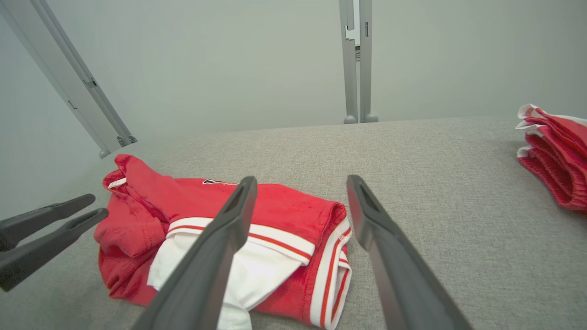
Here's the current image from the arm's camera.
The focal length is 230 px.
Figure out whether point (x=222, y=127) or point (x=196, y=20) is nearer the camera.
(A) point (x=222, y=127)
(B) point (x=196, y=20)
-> B
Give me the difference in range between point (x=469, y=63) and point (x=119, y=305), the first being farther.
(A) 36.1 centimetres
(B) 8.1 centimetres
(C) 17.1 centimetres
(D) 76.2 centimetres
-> A
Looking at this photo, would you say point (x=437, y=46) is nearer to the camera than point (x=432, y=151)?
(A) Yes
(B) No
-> B
